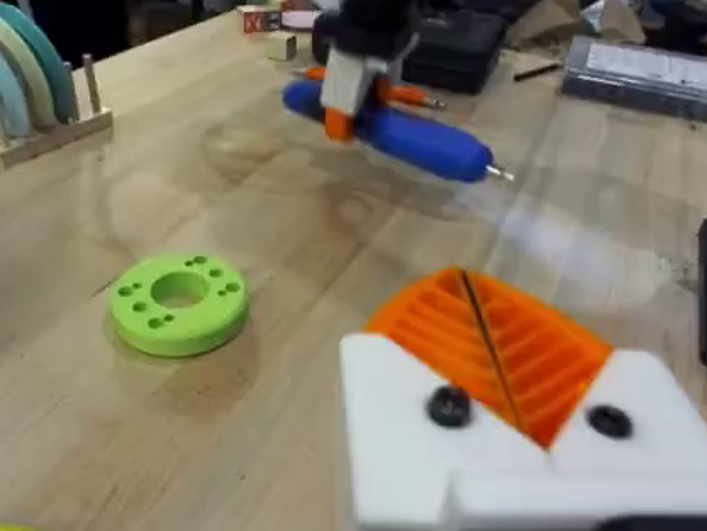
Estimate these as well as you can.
Looking at this photo, what's the depth of pixel (204, 11)? Report lengths in centimeters. Digits only.
=> 244.7
What distance is pixel (58, 326) from the camera at? Report lengths in centimeters. Digits only.
=> 39.1
How far apart, point to point, are pixel (204, 11) and pixel (26, 516)? Report lengths in centimeters. Digits only.
=> 248.5
how far apart pixel (458, 22) and pixel (58, 326)
Report lengths in centimeters. Digits only.
=> 65.7
How far back from the lens is pixel (458, 22)? Report lengths in centimeters. Digits only.
=> 82.8
What is the depth separation between pixel (26, 516) and pixel (326, 430), the farther of the two? Report lengths in centimeters. Digits only.
=> 6.0
Measure the straight-line distance from pixel (51, 406) to pixel (706, 121). Report lengths in centimeters. Digits only.
=> 78.0
What's the additional depth of pixel (706, 121) compared with pixel (51, 406)? Report lengths in centimeters. Digits only.
=> 43.3
